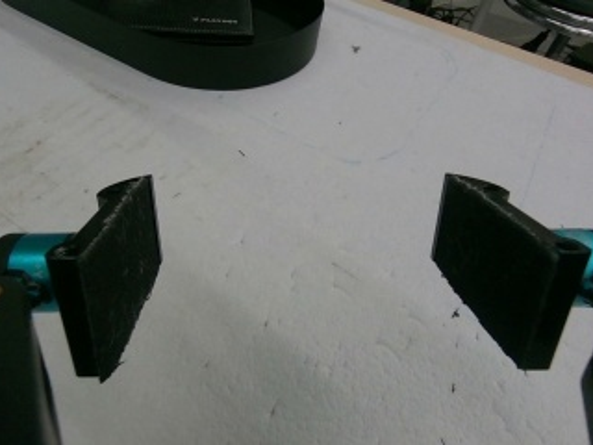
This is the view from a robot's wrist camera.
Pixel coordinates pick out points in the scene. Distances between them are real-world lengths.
### Distance, the spot at pixel (108, 56) to the spot at pixel (41, 65)?
Close to 4.3 centimeters.

### quick q: the spot at pixel (421, 317) under 10 centimeters from the cam? (yes/no)
No.

### Estimate how far from the lens the spot at pixel (373, 76) is.
Close to 29.2 centimeters.

